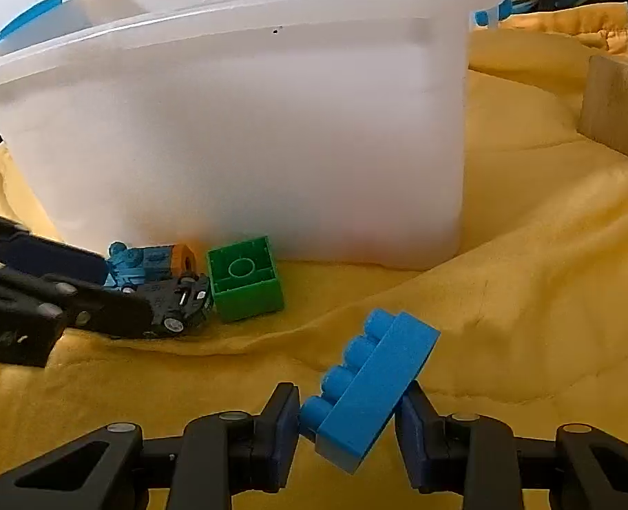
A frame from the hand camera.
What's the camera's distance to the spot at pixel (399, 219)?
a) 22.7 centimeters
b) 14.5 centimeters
a
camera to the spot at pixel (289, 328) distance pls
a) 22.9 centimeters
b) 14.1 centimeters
a
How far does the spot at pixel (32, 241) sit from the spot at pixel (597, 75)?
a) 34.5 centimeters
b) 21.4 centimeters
a
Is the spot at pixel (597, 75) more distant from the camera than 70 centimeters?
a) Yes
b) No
b
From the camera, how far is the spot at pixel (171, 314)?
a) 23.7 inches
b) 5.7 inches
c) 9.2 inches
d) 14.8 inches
c
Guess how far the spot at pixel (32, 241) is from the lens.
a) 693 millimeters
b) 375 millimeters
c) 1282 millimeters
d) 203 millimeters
d
